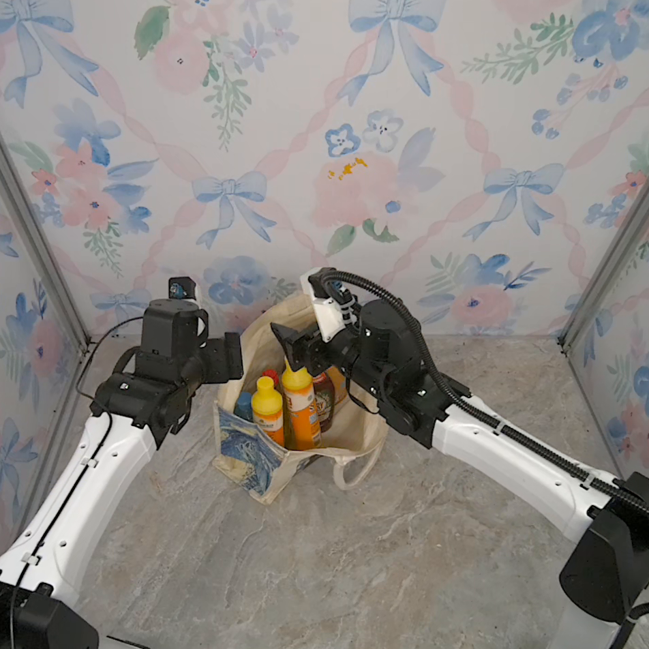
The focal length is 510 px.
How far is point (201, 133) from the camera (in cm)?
90.6
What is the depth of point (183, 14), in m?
0.772
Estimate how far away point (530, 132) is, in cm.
90.1
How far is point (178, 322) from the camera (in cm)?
57.2
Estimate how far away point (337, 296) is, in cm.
61.9
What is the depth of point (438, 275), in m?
1.137
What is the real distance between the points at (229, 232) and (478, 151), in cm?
50.2
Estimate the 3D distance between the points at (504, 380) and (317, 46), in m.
0.768
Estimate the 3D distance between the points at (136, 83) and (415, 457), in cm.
83.7
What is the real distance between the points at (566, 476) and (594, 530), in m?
0.060
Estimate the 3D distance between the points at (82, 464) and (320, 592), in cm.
52.7
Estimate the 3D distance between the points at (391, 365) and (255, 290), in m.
0.646
